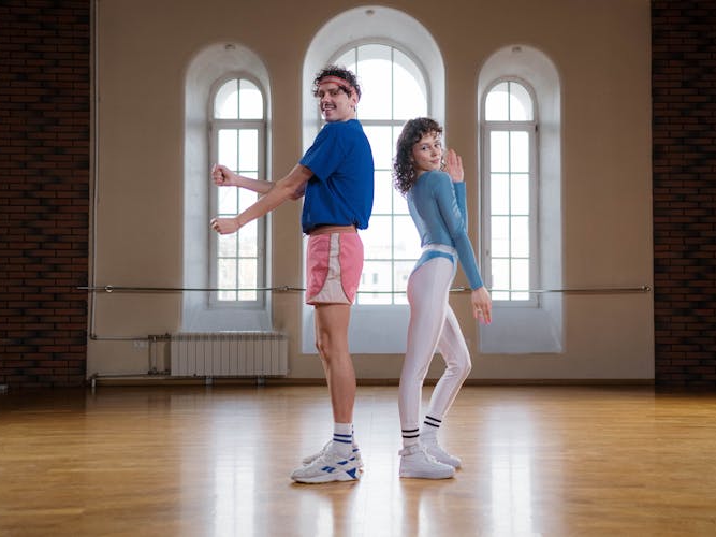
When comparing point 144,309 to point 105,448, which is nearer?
point 105,448

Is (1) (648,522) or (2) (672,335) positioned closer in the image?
(1) (648,522)

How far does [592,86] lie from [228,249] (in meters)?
3.56

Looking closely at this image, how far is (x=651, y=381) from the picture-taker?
6260 mm

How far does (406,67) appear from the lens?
719cm

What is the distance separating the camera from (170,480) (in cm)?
283

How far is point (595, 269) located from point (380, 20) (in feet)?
9.50

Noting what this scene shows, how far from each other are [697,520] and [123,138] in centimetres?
540

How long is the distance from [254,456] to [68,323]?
140 inches

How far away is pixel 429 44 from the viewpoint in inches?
259

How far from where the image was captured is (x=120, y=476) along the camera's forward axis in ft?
9.56

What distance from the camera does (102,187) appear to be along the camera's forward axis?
6298mm

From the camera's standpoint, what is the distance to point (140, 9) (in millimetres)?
6403

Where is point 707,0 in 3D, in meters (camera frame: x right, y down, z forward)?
(3.02, -2.31, 6.37)

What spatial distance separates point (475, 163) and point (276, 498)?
14.2ft

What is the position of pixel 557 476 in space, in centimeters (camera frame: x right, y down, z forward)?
(77, 80, 286)

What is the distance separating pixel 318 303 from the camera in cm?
279

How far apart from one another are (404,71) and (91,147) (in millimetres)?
2968

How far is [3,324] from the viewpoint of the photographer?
6206 mm

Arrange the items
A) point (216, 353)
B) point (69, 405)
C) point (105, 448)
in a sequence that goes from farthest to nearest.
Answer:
point (216, 353)
point (69, 405)
point (105, 448)

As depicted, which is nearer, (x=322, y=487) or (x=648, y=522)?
(x=648, y=522)

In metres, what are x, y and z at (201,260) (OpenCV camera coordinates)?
(-1.43, -0.07, 6.81)

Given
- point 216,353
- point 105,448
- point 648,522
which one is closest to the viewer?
point 648,522
